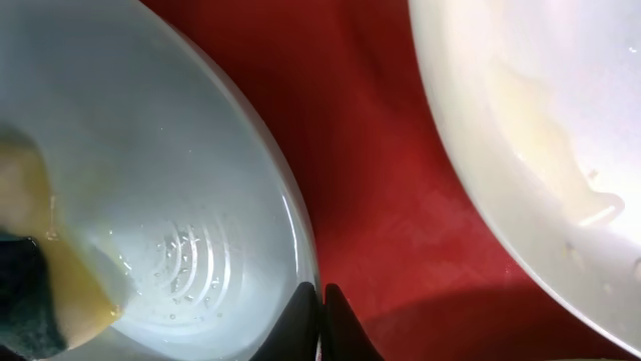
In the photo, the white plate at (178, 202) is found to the left of the gripper.
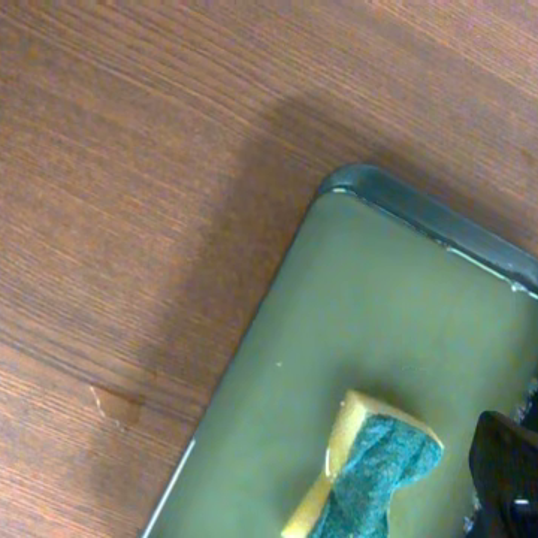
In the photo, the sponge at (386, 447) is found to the right of the gripper.
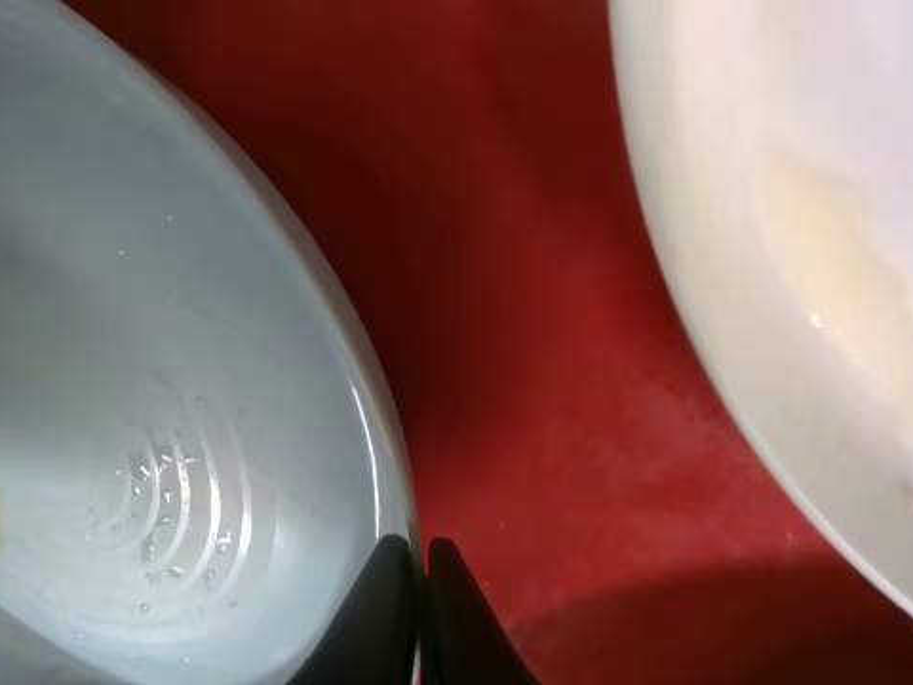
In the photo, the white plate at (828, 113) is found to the right of the gripper.
